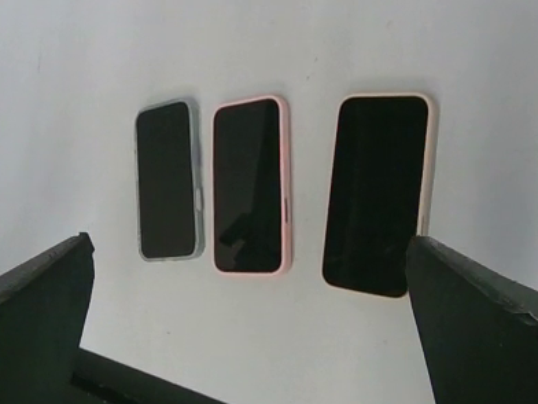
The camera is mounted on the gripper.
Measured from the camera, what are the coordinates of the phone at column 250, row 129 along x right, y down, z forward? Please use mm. (-3, -47, 461)
